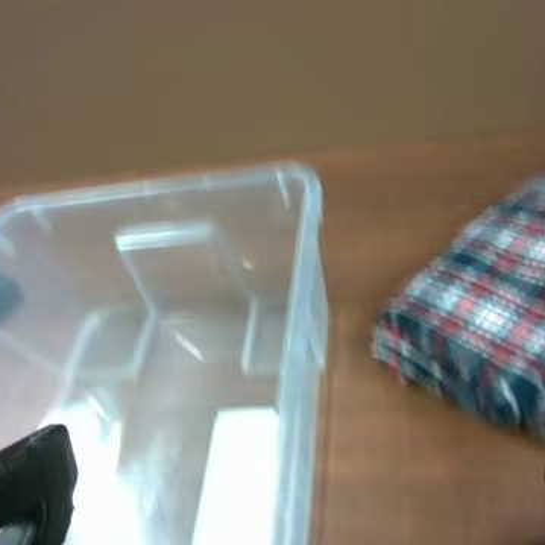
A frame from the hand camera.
Query: Should the end effector go left or right so it's aligned with the container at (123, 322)?
Result: left
Query: Could you estimate how far the plaid cloth at (507, 325) is from the fingertips of the gripper?
Result: 25.9 cm
Query: What is the forward (approach-axis) distance from the jaw tips to the container?
Result: 33.5 cm
